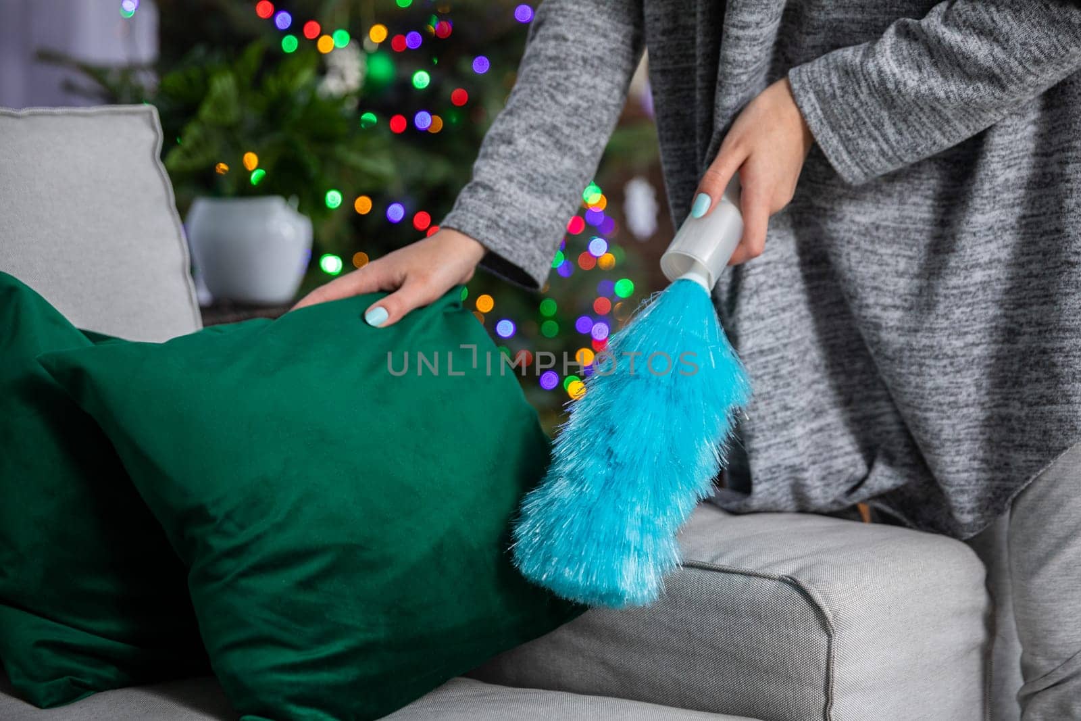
The white duster handle less wide than 19 millimetres?

No.

Which is farther away in this picture, the white flower pot or the blue feather duster at pixel (642,436)?

The white flower pot.

How wide do my fingers need to spread to hold the blue feather duster at pixel (642,436)?

117 millimetres.

Looking at the picture, what's the actual width of the white flower pot?

185 millimetres.

Report the depth value at the white duster handle.

975 millimetres.

